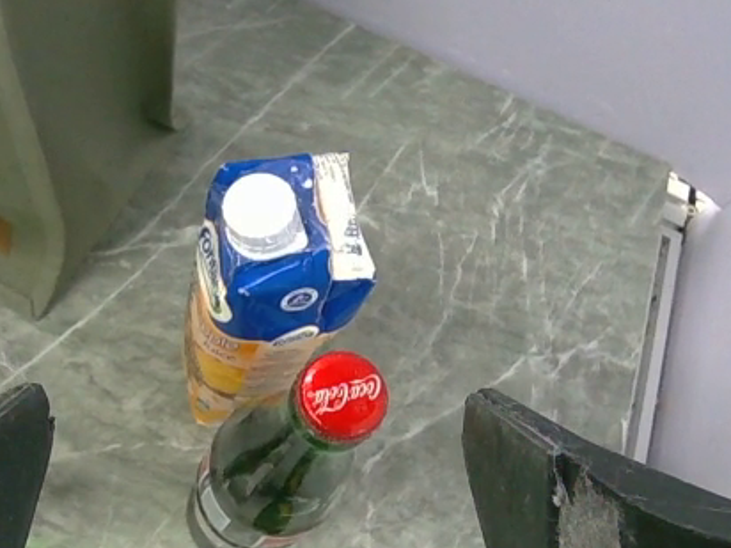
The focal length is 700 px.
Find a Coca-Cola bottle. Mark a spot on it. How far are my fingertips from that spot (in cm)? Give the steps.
Where the fingertips would meet: pixel (268, 393), depth ≈ 14.9 cm
Coca-Cola bottle: pixel (275, 469), depth ≈ 25.8 cm
Forward = object depth - fingertip depth = 25.8 - 14.9 = 10.9 cm
Right of the fingertips ≈ 0.0 cm
Down from the fingertips ≈ 4.0 cm
Straight-line distance = √(forward² + right² + down²) = √(10.9² + 0.0² + 4.0²) = 11.6 cm
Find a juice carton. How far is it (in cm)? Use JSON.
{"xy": [282, 261], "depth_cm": 27.5}
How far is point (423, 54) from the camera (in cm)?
64.6
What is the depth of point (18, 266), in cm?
47.0
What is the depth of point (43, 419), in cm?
14.7
